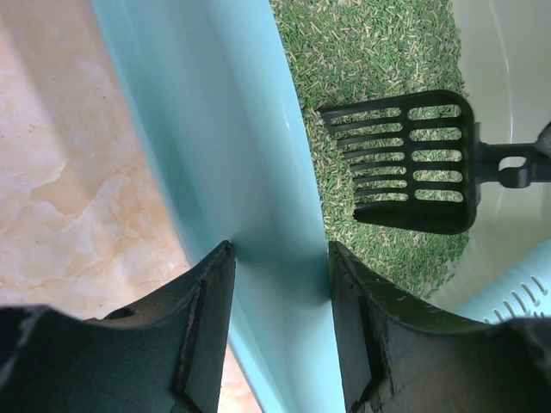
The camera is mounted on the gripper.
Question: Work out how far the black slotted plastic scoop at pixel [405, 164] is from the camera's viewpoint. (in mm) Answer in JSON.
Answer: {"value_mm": 240}

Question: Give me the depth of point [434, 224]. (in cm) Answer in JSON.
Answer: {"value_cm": 23.3}

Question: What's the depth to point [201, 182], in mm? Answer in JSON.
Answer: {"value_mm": 146}

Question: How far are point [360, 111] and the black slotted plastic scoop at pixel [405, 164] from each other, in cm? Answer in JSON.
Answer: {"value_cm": 5.0}

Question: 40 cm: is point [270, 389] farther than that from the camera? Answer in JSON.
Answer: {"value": false}

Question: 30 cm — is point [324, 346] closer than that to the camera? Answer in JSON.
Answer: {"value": true}

